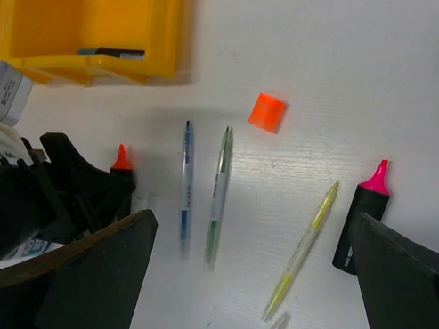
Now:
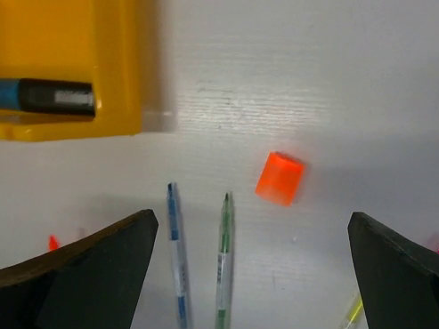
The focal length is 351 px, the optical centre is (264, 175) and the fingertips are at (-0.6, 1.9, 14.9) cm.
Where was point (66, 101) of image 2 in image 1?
[126, 57]
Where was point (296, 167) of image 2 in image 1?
[279, 104]
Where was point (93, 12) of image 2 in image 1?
out of view
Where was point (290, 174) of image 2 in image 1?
[274, 109]
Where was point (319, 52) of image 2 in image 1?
[299, 25]
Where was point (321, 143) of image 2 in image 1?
[297, 87]
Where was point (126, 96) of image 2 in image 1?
[167, 50]
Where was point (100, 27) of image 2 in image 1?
[156, 3]
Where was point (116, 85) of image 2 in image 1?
[161, 42]
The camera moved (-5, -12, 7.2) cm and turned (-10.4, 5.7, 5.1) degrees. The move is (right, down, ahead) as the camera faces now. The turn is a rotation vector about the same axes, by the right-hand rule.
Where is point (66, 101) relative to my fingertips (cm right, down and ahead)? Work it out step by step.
Same point in image 1: (126, 57)
Lens distortion: small
Corrected for the turn = (126, 57) rotated by (10.4, -5.7, -5.1) degrees = (56, -11)
Disparity in y = -11 − 101 = -112 px
Pixels from centre = -11 − 175 = -186 px
Depth = (focal length × move down − pixels from centre × move ahead) ÷ disparity = (351 × (-12) − (-186) × 7.2) ÷ (-112) = (-4212 − (-1339.2)) ÷ (-112) = -2872.8 ÷ (-112) = 25.7 cm
Right of the camera ≈ -14.7 cm
Down from the camera ≈ -5.4 cm
From the fingertips = (right, down, depth) − fingertips = (-14.7, -5.4, 25.7) − (-0.6, 1.9, 14.9) = (-14.1, -7.3, 10.8) cm
If I closed now, would that point be between the fingertips? no
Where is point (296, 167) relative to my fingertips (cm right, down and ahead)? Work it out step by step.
Same point in image 1: (279, 104)
Lens distortion: small
Corrected for the turn = (279, 104) rotated by (10.4, -5.7, -5.1) degrees = (234, 35)
Disparity in y = 35 − 167 = -132 px
Pixels from centre = 35 − 175 = -140 px
Depth = (focal length × move down − pixels from centre × move ahead) ÷ disparity = (351 × (-12) − (-140) × 7.2) ÷ (-132) = (-4212 − (-1008)) ÷ (-132) = -3204 ÷ (-132) = 24.3 cm
Right of the camera = (x − centre x) × depth ÷ focal length = (296 − 264) × 24.3 ÷ 351 = 2.2 cm
Down from the camera = (y − centre y) × depth ÷ focal length = (167 − 175) × 24.3 ÷ 351 = -0.6 cm
From the fingertips = (right, down, depth) − fingertips = (2.2, -0.6, 24.3) − (-0.6, 1.9, 14.9) = (2.8, -2.5, 9.4) cm
If I closed now, would that point be between the fingertips? no
